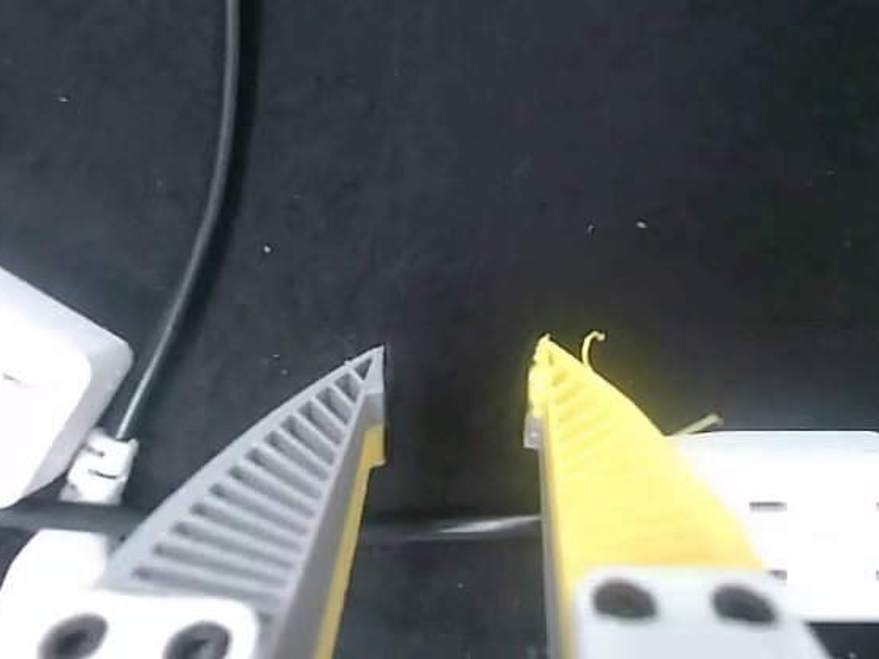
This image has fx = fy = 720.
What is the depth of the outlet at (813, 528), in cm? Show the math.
True size ≈ 3.1 cm
Edges: (813, 431), (813, 621)
Size in pixels = 621 - 431 = 190 px
Distance = focal length × true size / size in pixels = 720 × 3.1 / 190 = 11.7 cm
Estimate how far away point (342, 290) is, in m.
0.139
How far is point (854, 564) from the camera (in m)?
0.120
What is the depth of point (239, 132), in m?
0.138
